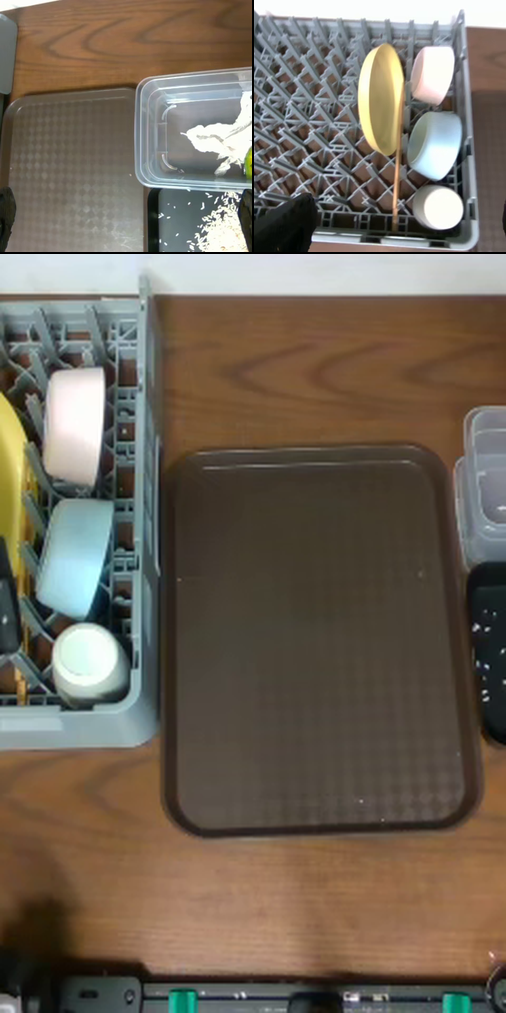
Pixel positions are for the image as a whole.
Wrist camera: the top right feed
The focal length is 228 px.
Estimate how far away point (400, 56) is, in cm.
53.9
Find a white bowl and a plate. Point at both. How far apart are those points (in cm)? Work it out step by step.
White bowl: pixel (431, 73), depth ~ 39.4 cm
Plate: pixel (380, 98), depth ~ 38.6 cm
Difference across the image ~ 9.7 cm
Depth difference = 39.4 - 38.6 = 0.8 cm
Straight-line distance = sqrt(difference across the image**2 + depth difference**2) = sqrt(9.7**2 + 0.8**2) = 9.7 cm
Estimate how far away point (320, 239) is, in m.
0.318
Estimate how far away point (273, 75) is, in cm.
51.2
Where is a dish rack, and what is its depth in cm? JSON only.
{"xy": [264, 120], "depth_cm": 47.9}
